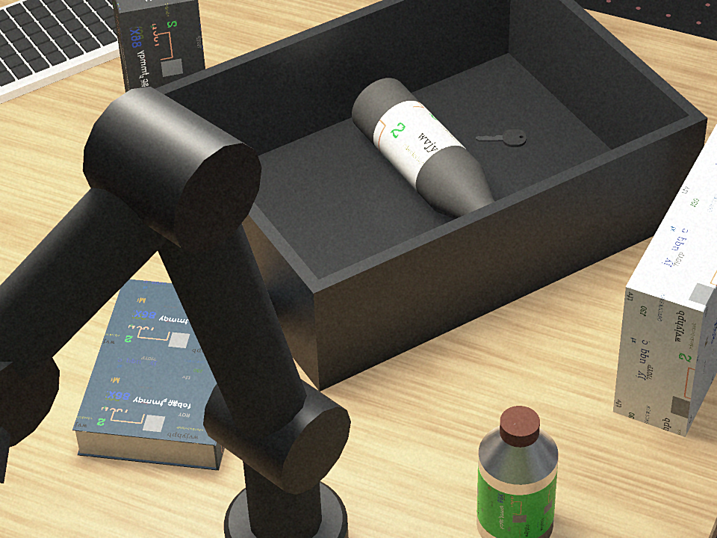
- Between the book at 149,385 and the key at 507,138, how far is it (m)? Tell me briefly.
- Approximately 0.5 m.
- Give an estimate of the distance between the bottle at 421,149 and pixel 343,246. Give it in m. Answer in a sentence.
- That's roughly 0.1 m.
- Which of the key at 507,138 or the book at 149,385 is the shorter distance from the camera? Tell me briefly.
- The book, by the look of it.
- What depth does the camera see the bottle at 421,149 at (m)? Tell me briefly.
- Somewhere near 1.8 m.
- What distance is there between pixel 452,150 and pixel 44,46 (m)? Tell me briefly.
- ~0.5 m
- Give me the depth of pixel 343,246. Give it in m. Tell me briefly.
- Maybe 1.7 m.
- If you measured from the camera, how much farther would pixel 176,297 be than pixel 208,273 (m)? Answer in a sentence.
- It's 0.5 m deeper.
